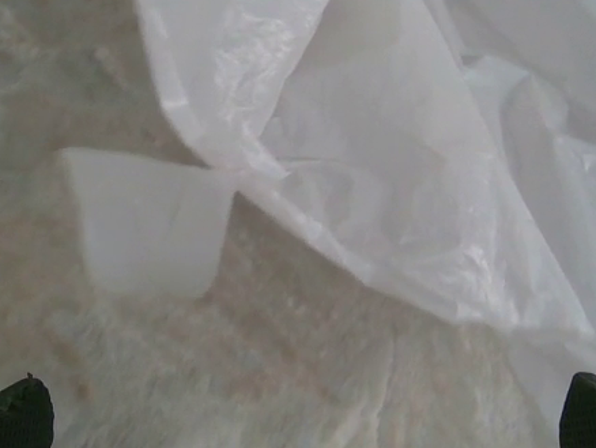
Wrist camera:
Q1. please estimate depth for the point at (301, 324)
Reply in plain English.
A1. In this image, the depth of the point at (301, 324) is roughly 9.0 inches.

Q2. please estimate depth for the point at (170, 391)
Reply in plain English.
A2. In this image, the depth of the point at (170, 391) is roughly 7.3 inches.

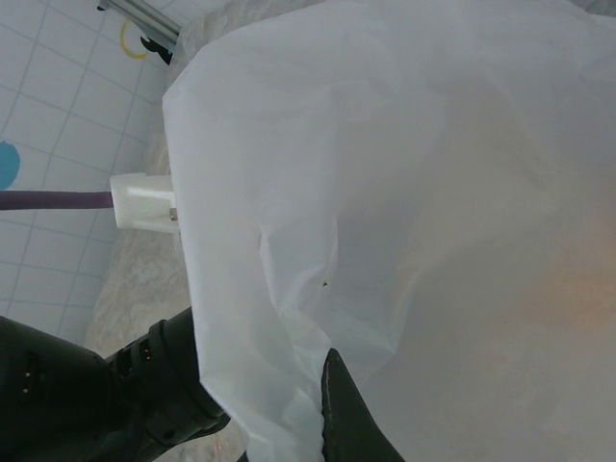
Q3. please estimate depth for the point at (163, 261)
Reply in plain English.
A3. In this image, the depth of the point at (163, 261) is roughly 22.5 inches.

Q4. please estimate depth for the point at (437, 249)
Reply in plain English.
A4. In this image, the depth of the point at (437, 249) is roughly 10.1 inches.

